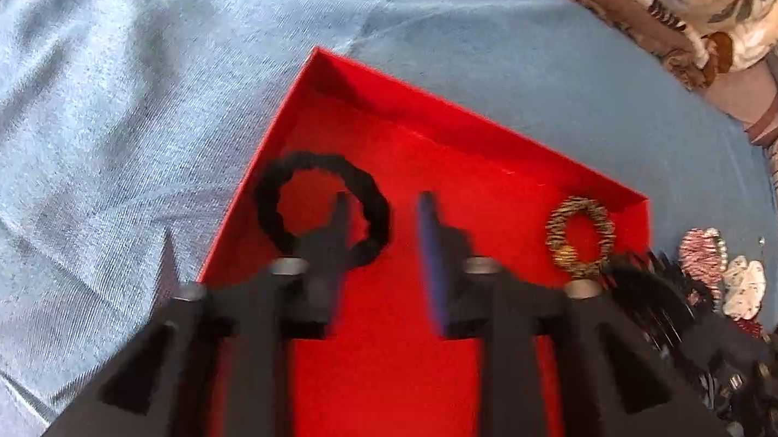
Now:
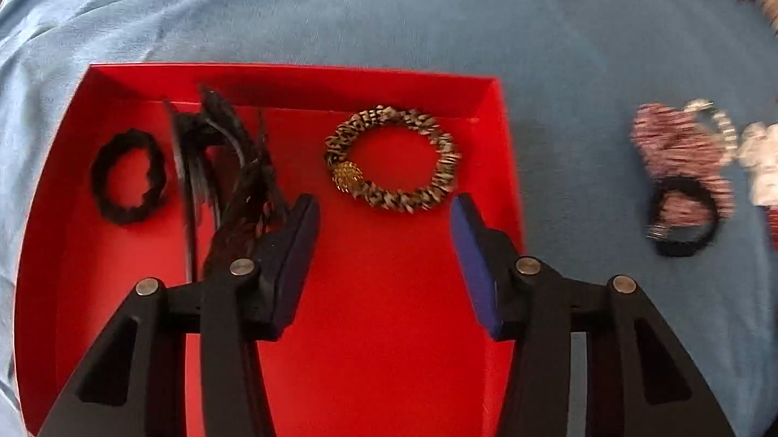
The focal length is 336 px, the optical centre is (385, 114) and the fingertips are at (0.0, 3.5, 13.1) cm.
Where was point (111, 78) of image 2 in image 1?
[337, 72]
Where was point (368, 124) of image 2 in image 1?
[569, 208]
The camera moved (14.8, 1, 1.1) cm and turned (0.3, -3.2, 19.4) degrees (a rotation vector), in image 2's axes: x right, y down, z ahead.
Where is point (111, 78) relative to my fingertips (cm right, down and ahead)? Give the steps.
In image 1: (337, 72)
Lens distortion: too large to triangulate
Depth by eye ≈ 15.3 cm
Right of the camera ≈ -16.8 cm
Down from the camera ≈ -2.2 cm
From the fingertips = (right, down, depth) - fingertips = (-16.8, -2.2, 15.3) - (0.0, 3.5, 13.1) = (-16.8, -5.7, 2.2) cm
Between the fingers? no
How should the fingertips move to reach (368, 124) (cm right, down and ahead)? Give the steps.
In image 1: (569, 208)
Lens distortion: too large to triangulate
Depth by eye ≈ 16.8 cm
Right of the camera = (x - centre x) * depth / focal length = (368 - 385) * 16.8 / 336 = -0.9 cm
Down from the camera = (y - centre y) * depth / focal length = (124 - 114) * 16.8 / 336 = 0.5 cm
From the fingertips = (right, down, depth) - fingertips = (-0.9, 0.5, 16.8) - (0.0, 3.5, 13.1) = (-0.9, -3.0, 3.7) cm
Between the fingers? no
